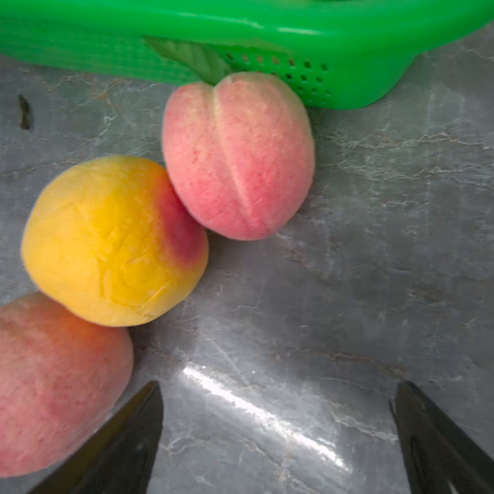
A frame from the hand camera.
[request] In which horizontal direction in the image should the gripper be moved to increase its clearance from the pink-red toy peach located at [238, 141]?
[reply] right
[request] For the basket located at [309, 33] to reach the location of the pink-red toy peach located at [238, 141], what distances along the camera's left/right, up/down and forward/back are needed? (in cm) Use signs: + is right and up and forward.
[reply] -2.5, -1.8, 3.3
